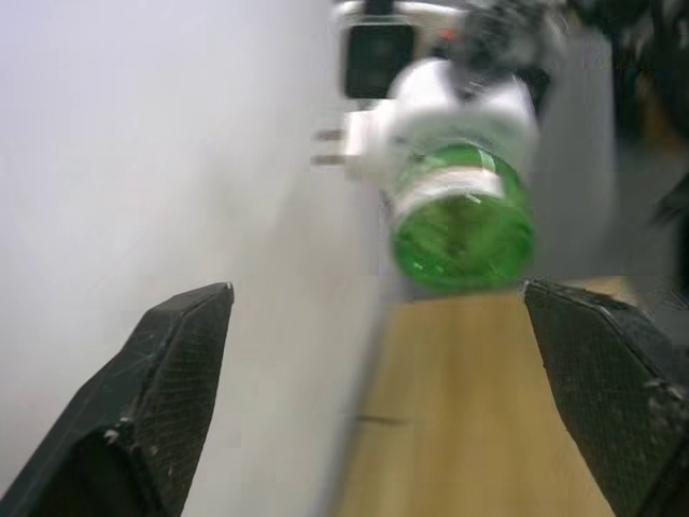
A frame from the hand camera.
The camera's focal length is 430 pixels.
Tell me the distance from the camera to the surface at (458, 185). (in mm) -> approximately 125 millimeters
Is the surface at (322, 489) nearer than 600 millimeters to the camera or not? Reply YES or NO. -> YES
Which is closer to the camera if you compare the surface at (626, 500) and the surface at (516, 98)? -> the surface at (626, 500)
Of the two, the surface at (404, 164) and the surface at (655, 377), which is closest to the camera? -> the surface at (655, 377)
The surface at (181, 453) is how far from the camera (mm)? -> approximately 70 millimeters
